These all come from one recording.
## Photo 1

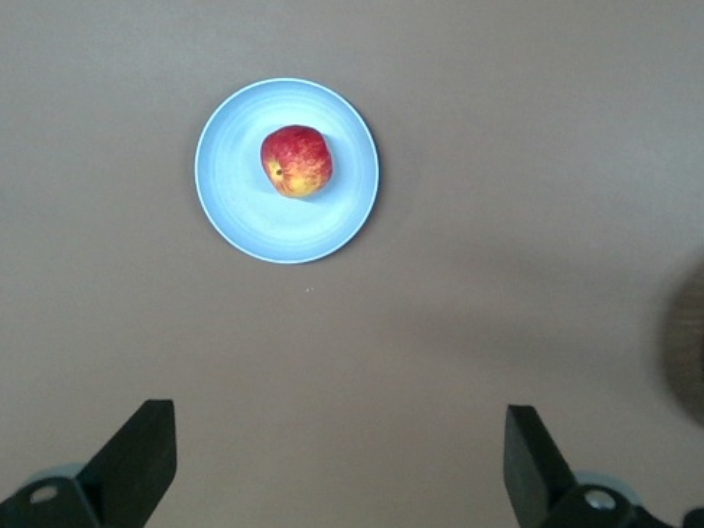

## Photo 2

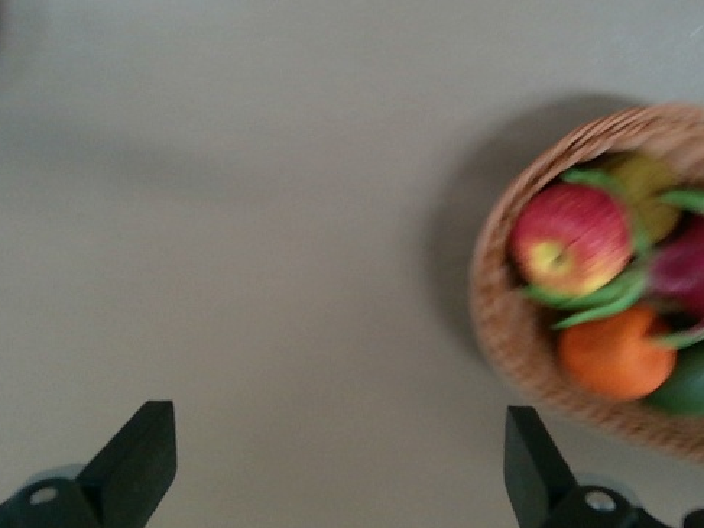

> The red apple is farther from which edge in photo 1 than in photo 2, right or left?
right
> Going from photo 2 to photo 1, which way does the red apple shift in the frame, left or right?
left
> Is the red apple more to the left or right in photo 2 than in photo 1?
right
